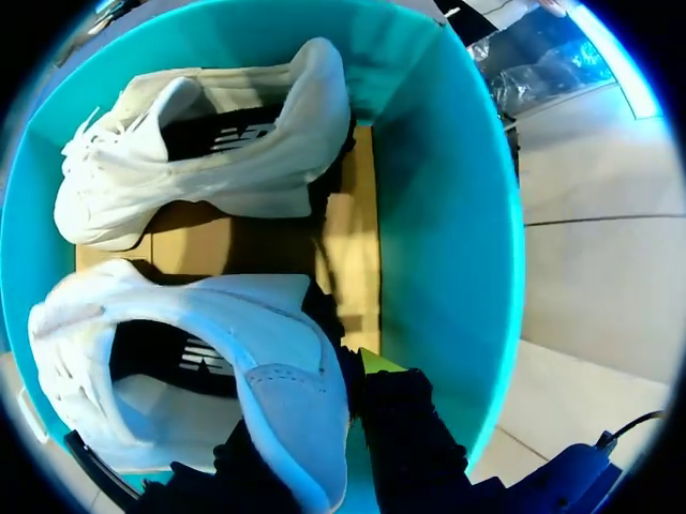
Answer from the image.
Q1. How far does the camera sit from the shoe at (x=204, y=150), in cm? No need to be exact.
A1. Roughly 13 centimeters.

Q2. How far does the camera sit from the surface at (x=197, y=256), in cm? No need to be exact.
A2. Roughly 17 centimeters.

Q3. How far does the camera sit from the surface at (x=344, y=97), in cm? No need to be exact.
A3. Roughly 9 centimeters.

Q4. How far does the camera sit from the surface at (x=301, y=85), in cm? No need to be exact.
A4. Roughly 7 centimeters.

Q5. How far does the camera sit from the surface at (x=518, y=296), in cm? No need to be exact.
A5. Roughly 7 centimeters.

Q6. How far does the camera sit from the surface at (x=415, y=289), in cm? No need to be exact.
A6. Roughly 14 centimeters.

